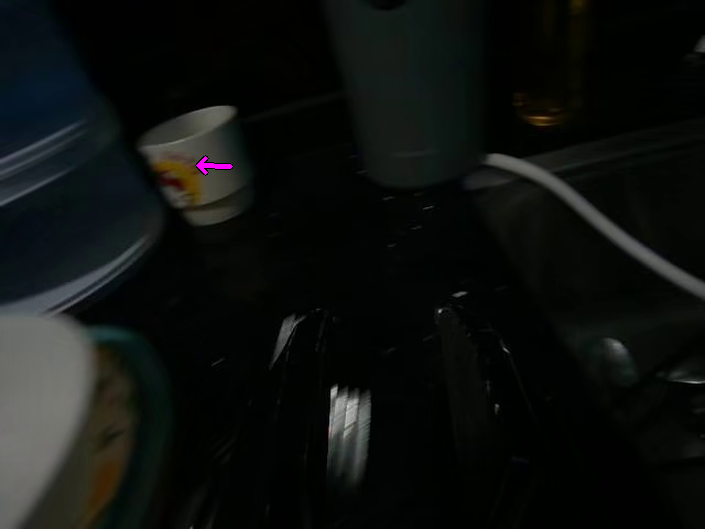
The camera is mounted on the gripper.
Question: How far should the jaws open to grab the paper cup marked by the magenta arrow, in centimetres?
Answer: Roughly 7.5 cm.

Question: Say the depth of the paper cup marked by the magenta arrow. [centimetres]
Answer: Roughly 36.2 cm.

